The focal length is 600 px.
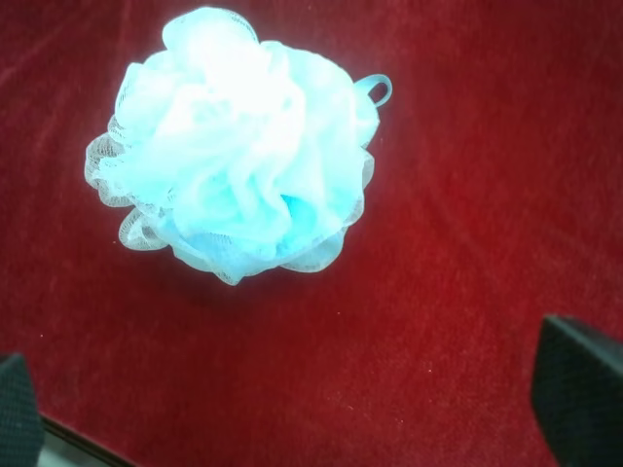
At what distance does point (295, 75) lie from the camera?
0.939 feet

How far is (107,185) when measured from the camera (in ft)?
0.99

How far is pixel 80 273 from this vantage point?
0.36 meters

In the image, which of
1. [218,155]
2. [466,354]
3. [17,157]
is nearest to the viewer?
[218,155]

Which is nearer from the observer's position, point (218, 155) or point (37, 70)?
point (218, 155)

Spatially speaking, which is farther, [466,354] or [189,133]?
[466,354]

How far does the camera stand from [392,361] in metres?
0.33

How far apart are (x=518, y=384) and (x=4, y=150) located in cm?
35.2

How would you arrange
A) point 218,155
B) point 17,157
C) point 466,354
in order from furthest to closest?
point 17,157 > point 466,354 > point 218,155

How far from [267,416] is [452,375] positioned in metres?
0.10

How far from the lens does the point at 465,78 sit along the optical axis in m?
0.39

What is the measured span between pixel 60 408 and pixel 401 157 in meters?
0.25

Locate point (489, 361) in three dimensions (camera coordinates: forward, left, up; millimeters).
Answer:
(324, -93, -62)

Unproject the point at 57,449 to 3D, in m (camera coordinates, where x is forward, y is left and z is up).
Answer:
(0.327, 0.141, -0.110)

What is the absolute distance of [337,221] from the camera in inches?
12.03

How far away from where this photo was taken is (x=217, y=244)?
11.25 inches

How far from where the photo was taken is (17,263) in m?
0.37

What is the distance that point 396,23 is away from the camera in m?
0.41

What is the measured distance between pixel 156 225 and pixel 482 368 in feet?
0.61

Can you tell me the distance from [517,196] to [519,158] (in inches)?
1.00

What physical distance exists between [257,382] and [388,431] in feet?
0.25

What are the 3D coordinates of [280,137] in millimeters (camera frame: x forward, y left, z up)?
(272, 17, 49)

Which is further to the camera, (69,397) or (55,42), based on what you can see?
(55,42)
